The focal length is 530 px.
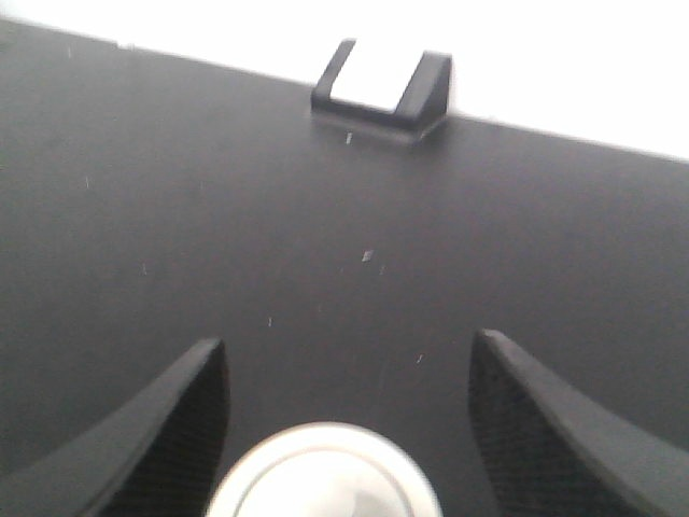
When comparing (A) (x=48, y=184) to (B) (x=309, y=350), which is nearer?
(B) (x=309, y=350)

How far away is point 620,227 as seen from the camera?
1.492 ft

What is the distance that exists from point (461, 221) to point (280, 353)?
0.209 metres

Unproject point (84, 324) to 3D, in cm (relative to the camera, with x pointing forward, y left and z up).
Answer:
(36.8, 17.9, -5.8)

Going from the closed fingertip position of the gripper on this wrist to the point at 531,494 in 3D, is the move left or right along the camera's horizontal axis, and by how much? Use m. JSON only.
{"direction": "right", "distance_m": 0.029}

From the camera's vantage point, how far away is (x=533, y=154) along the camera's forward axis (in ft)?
1.855

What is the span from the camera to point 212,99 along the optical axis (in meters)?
0.708

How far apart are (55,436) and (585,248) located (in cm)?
39.2

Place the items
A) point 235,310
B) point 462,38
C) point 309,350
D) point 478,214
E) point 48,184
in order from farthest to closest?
point 462,38, point 48,184, point 478,214, point 235,310, point 309,350

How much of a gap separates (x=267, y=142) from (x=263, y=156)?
3.3 centimetres

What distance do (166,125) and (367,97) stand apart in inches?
9.60

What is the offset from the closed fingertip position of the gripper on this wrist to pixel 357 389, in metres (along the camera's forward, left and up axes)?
(0.200, -0.008, -0.060)

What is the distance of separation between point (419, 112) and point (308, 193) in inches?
6.85

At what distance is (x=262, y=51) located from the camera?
775mm

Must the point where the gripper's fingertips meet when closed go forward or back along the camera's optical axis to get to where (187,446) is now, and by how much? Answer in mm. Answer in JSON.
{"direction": "back", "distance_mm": 32}

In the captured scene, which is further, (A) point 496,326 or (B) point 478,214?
(B) point 478,214

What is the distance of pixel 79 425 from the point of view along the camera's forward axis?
30.3 cm

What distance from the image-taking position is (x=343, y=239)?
17.56 inches

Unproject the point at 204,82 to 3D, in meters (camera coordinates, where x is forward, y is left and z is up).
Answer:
(0.762, 0.201, 0.224)

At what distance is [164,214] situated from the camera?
481 mm

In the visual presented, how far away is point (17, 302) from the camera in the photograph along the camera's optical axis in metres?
0.388

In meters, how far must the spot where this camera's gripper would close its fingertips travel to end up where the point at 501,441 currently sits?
0.037

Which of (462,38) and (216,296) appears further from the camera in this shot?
(462,38)

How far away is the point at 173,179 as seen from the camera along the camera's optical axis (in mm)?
535

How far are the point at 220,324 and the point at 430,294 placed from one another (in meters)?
0.151

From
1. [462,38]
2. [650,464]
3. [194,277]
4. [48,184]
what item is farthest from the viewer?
[462,38]

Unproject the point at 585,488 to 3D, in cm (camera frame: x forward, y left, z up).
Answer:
(6.8, -3.0, -3.2)
